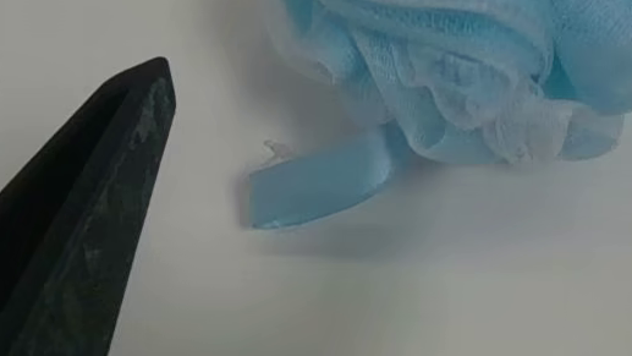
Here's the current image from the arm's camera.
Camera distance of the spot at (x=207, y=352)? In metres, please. It's roughly 0.258 m from the lens.
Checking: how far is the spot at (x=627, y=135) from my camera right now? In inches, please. 10.3 in from the camera.
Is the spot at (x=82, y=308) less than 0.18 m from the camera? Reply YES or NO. YES
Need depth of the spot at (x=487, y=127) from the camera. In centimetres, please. Close to 19.9 cm.
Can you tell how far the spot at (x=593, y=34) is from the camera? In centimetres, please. It's 18.2 cm away.
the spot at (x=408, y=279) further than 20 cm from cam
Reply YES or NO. YES
